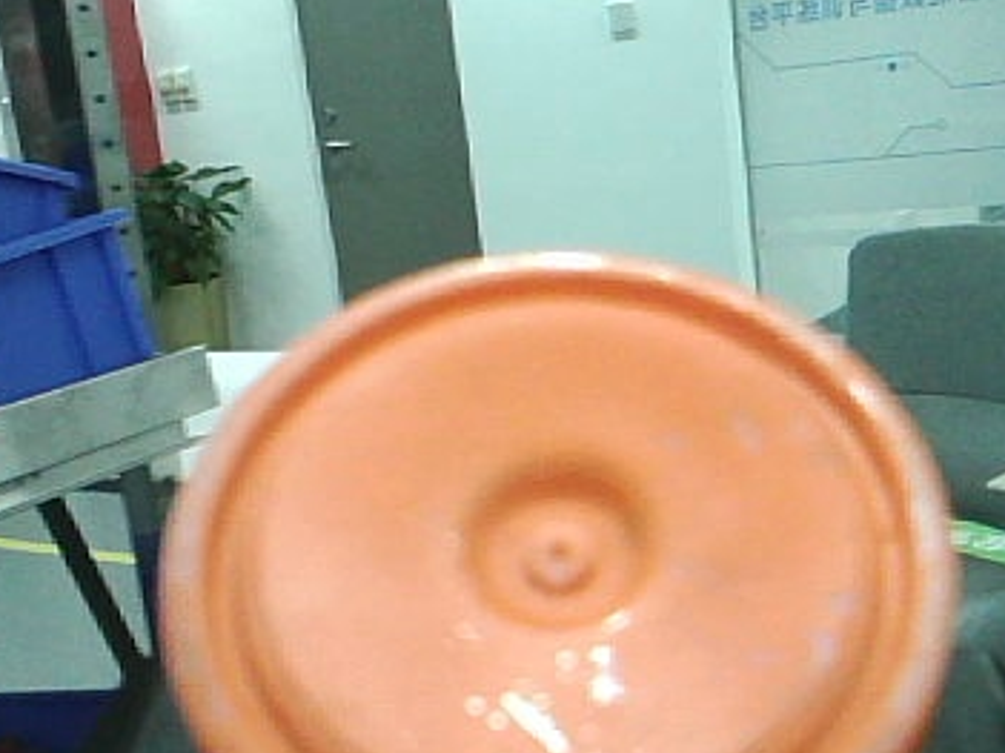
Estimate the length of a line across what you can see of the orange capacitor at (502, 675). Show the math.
True span ~ 4.2 cm
Opposite edges: (173, 675), (943, 675)
Apparent span = 943 - 173 = 770 px
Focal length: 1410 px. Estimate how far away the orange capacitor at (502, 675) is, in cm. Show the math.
Depth = focal length * true span / apparent span = 1410 * 4.2 / 770 = 7.7 cm
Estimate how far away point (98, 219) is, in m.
1.392
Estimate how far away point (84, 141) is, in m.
1.488
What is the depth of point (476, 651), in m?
0.077
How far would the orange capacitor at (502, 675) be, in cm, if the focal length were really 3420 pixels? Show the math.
Depth = focal length * true span / apparent span = 3420 * 4.2 / 770 = 18.7 cm
